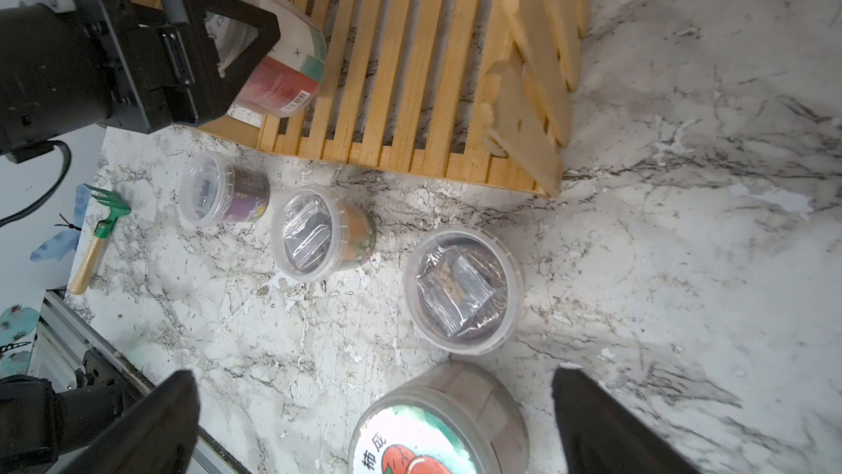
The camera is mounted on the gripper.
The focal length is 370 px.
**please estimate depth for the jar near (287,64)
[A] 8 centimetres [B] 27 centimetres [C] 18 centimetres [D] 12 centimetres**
B

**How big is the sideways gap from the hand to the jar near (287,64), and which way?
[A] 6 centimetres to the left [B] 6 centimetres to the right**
A

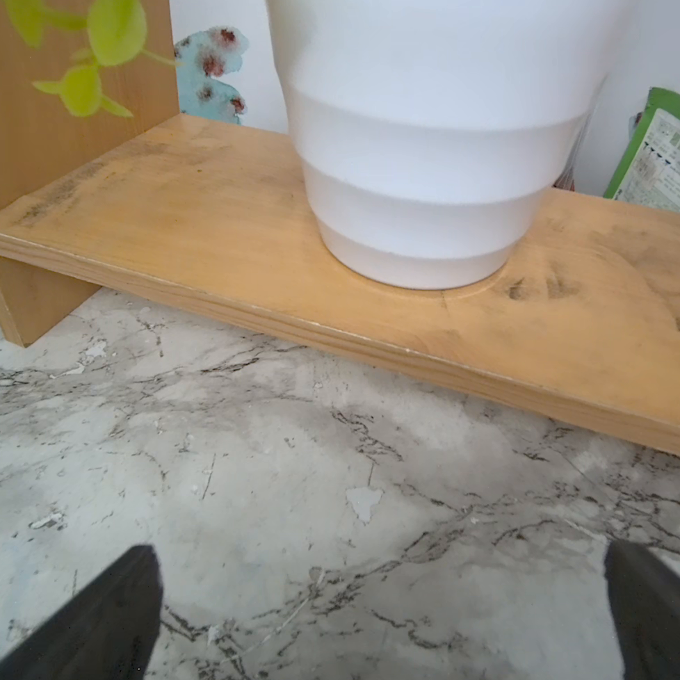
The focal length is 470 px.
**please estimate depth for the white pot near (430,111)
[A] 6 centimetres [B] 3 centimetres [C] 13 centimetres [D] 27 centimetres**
C

